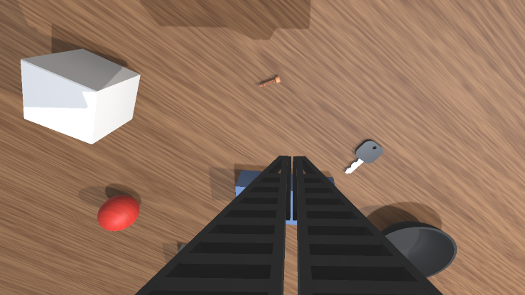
How far forward is the block seen at (x=78, y=93), measured from the fingertips along where the gripper points? [centimetres]
6.6

Follow the gripper's pointing line: does it get within 4.1 centimeters of the bolt?
Yes.

How far left or right of the fingertips is the bowl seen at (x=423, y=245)? [centimetres]
right by 17.0

Q: fingertip offset to the ball in gripper frame? [centimetres]
left by 19.3, down by 13.5, forward by 8.8

Find the distance between the bolt and the camera. [centimetres]
20.5

For this frame, decide whether the end effector is aligned with the surface at (x=181, y=37) to within 4.3 centimeters.
No.

